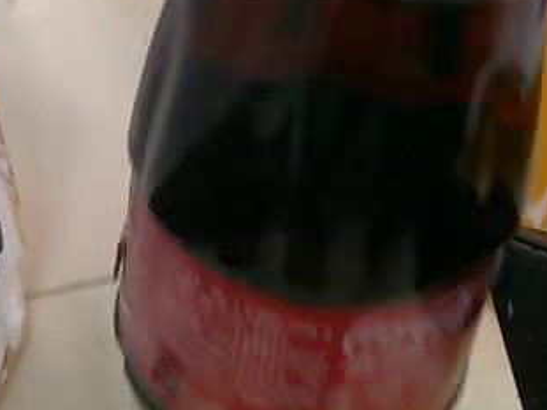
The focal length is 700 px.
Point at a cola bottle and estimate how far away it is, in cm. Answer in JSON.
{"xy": [294, 261], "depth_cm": 7.8}
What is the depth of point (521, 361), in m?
0.087
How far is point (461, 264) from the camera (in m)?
0.084
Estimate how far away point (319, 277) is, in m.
0.079
